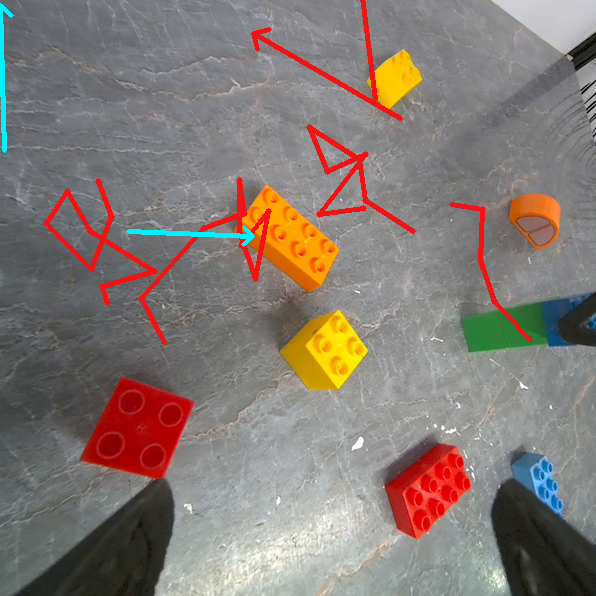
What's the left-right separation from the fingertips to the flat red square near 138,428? 8.1 centimeters left.
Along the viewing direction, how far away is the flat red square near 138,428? 13.7 centimeters.
